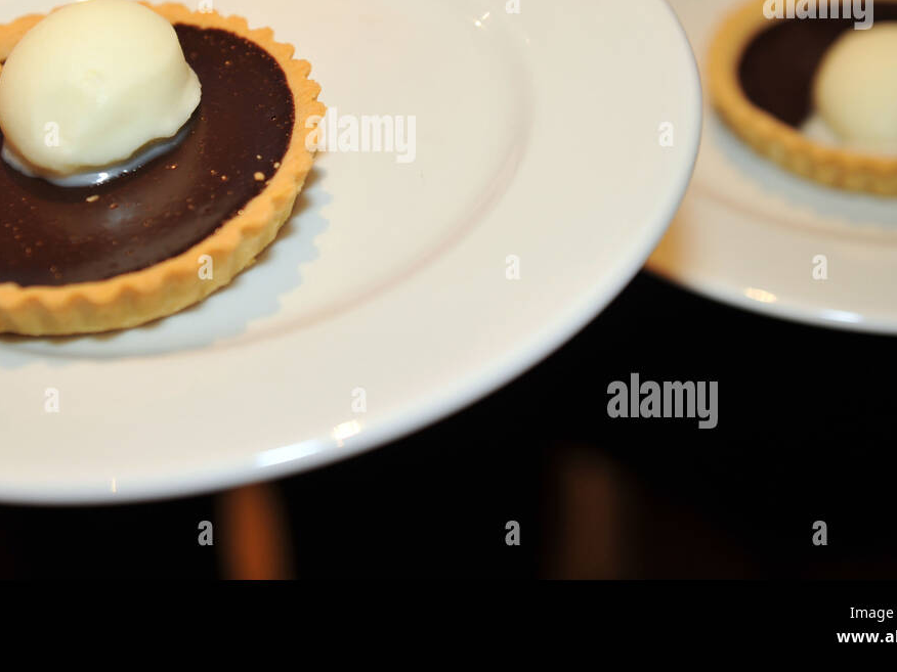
* **the dark chocolate ganache filling at <99, 219> camera depth (centimetres):** 31.6
* **the scoop of vanilla ice cream at <94, 86> measured width (centimetres):** 4.5
* **the chocolate tart at <57, 231> to the golden pastry crust at <77, 296> dist (centimetres):** 2.7
